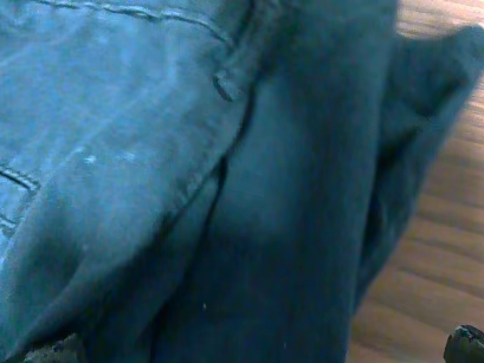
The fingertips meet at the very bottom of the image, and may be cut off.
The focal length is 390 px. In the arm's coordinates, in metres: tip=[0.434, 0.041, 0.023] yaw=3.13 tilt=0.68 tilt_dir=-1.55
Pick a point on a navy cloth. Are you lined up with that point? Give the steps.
Navy cloth: at (160, 154)
Spot straight below the gripper: (265, 336)
Offset right in the image ≈ -0.040 m
Offset up in the image ≈ 0.065 m
Image right, in the arm's axes = (cos(yaw), sin(yaw)) = (cos(3.13), sin(3.13)) = (-1.000, 0.012)
Image up, in the arm's axes = (-sin(yaw), cos(yaw)) = (-0.012, -1.000)
Move = offset right * image right + offset up * image up = -0.040 * (-1.000, 0.012) + 0.065 * (-0.012, -1.000) = (0.039, -0.065) m
Target = tip + move = (0.434, 0.041) + (0.039, -0.065) = (0.473, -0.024) m
Length of the move = sqrt(0.039^2 + (-0.065)^2) = 0.076 m
Lined up (within 0.02 m)? 0.076 >= 0.02, so no
